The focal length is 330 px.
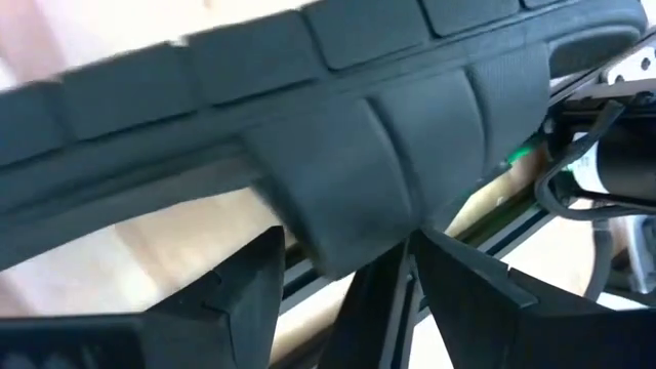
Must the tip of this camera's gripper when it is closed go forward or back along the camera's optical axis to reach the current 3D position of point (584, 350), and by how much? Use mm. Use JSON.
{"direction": "back", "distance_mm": 62}

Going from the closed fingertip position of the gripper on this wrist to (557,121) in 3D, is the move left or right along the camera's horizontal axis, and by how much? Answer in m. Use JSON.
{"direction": "right", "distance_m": 0.131}

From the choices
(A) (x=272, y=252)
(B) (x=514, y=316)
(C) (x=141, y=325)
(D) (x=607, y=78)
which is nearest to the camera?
(C) (x=141, y=325)

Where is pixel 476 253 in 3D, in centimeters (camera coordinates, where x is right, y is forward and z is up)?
(3.8, 8.5, -1.8)

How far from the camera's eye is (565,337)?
5.1cm

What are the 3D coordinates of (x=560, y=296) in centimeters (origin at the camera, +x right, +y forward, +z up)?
(4.6, 6.4, -2.2)

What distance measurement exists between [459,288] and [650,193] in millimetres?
177

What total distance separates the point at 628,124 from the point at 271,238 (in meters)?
0.196

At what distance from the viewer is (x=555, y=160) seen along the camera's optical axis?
0.210 m

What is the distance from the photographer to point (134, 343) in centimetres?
3.4

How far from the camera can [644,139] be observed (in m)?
0.166

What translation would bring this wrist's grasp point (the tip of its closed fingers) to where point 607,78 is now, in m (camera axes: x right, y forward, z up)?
(0.150, 0.079, 0.077)

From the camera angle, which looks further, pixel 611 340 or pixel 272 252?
pixel 272 252

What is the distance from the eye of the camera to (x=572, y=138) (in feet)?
0.649

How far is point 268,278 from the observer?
0.079m

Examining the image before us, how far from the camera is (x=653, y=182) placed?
0.172 m

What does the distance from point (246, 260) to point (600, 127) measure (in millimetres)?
206

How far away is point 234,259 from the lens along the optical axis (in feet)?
0.255

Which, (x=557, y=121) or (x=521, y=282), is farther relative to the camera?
(x=557, y=121)

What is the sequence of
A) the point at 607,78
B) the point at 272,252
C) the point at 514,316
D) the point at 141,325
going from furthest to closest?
the point at 607,78 > the point at 272,252 > the point at 514,316 > the point at 141,325

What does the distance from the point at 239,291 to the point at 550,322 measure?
5.4 centimetres

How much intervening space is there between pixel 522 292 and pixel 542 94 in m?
0.073

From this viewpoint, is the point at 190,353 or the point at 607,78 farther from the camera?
the point at 607,78

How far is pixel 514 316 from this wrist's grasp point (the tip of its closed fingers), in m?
0.054

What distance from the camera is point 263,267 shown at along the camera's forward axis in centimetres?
7.5

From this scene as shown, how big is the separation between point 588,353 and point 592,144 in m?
0.186

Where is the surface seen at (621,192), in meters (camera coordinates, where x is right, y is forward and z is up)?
(0.173, 0.193, -0.006)
